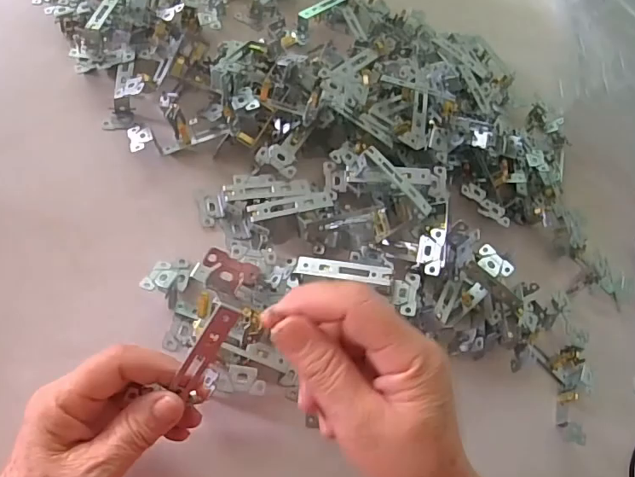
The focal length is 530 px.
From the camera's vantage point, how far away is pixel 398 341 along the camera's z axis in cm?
24.6

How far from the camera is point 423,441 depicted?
23.6 centimetres

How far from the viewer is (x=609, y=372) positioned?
0.49m

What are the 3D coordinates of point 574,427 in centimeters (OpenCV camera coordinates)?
(24.3, 15.0, 41.7)

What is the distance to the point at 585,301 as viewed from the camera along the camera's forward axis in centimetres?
50.8

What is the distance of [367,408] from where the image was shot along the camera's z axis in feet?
0.79

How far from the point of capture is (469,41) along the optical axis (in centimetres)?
59.6

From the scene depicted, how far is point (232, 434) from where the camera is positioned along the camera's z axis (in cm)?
34.0

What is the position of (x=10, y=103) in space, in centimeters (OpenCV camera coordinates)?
(-26.6, -13.6, 41.0)

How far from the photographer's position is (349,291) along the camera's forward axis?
9.96 inches

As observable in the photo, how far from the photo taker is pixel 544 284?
1.603ft
